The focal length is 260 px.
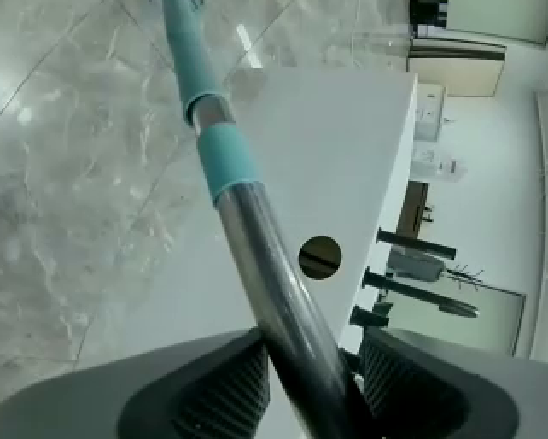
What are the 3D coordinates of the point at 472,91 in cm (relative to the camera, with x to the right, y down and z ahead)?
(381.6, -254.2, 380.0)

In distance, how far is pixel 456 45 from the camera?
3.474 metres

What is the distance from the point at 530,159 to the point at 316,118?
4.826 metres

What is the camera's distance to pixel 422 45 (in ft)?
12.247

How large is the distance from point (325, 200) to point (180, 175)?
0.437 metres

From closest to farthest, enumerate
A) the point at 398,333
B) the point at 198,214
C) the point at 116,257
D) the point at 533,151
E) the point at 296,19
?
the point at 398,333, the point at 116,257, the point at 198,214, the point at 296,19, the point at 533,151

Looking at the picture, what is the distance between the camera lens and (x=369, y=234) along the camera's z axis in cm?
57.8

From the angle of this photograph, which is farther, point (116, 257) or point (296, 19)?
point (296, 19)

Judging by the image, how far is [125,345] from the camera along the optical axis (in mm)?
714

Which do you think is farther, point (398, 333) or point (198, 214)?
point (198, 214)

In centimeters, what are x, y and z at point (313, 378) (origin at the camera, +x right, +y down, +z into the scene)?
(1.2, 5.5, 8.0)

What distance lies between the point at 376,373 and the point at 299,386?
30mm

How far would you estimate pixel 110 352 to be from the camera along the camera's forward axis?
0.672 meters

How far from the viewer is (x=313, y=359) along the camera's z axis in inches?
3.30

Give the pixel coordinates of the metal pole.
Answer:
(282, 284)

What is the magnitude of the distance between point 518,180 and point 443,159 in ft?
4.507

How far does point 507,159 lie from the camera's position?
3.213 metres

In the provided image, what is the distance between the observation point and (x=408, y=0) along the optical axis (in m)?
3.113
